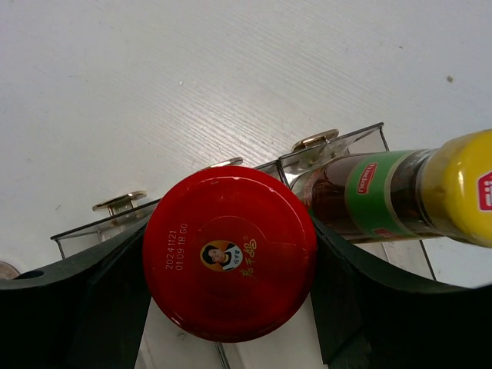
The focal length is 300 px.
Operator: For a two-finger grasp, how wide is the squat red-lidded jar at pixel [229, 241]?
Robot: 6.3 cm
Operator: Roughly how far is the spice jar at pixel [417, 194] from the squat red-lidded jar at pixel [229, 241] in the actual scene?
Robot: 6.4 cm
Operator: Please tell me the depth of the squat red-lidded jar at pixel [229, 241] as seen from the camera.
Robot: 10.9 cm
